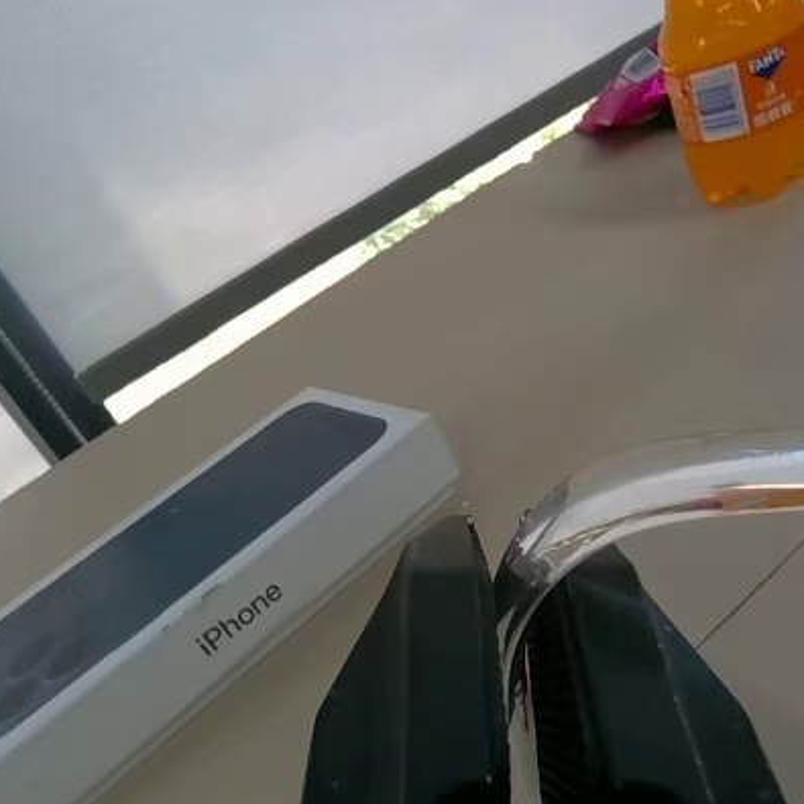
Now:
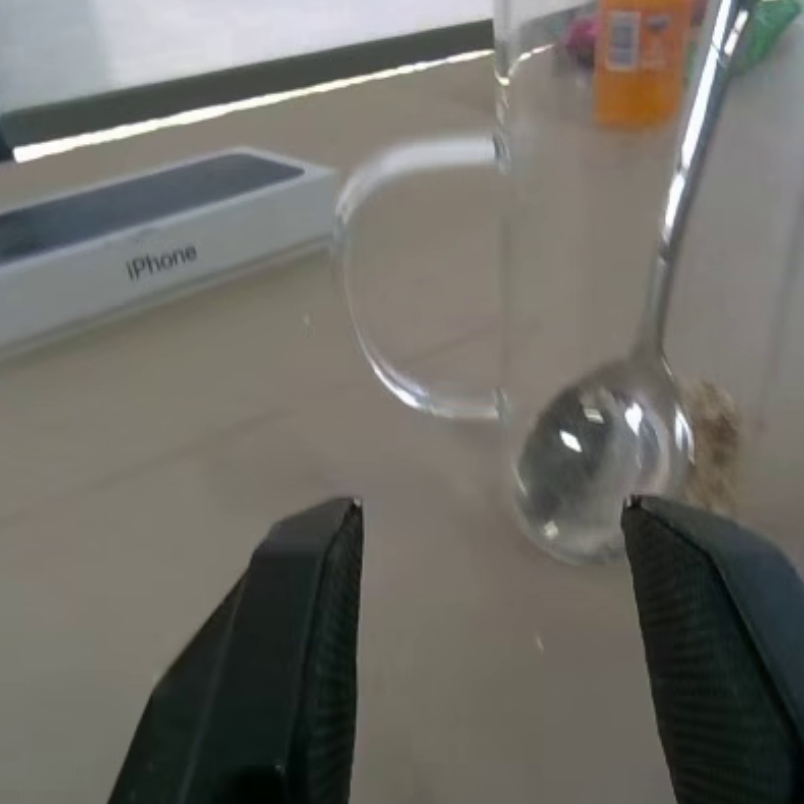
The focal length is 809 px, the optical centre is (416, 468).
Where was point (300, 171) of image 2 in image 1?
[384, 426]
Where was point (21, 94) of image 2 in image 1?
[92, 347]
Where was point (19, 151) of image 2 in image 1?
[111, 404]
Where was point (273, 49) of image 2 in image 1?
[324, 210]
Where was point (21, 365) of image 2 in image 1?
[109, 791]
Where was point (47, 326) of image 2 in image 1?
[122, 754]
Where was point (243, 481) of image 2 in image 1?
out of view
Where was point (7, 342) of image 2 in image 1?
[78, 793]
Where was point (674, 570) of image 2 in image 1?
on the gripper
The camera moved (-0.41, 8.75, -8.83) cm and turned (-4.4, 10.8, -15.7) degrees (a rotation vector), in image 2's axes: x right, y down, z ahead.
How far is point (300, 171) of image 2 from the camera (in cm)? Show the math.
In image 1: (384, 426)
Lens distortion: small
Corrected for the turn = (384, 426) rotated by (4.4, -10.8, 15.7) degrees = (251, 334)
Parallax in y = 334 − 171 = 163 px
Pixels from centre = 334 − 468 = -134 px
Depth = (focal length × move down − pixels from centre × move ahead) ÷ parallax = (809 × 8.75 − (-134) × (-8.83)) ÷ 163 = (7078.75 − 1183.22) ÷ 163 = 5895.53 ÷ 163 = 36.2 cm
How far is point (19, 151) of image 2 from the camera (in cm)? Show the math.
In image 1: (111, 404)
Lens distortion: small
Corrected for the turn = (111, 404) rotated by (4.4, -10.8, 15.7) degrees = (-41, 221)
Parallax in y = 221 − 151 = 70 px
Pixels from centre = 221 − 468 = -247 px
Depth = (focal length × move down − pixels from centre × move ahead) ÷ parallax = (809 × 8.75 − (-247) × (-8.83)) ÷ 70 = (7078.75 − 2181.01) ÷ 70 = 4897.74 ÷ 70 = 70.0 cm
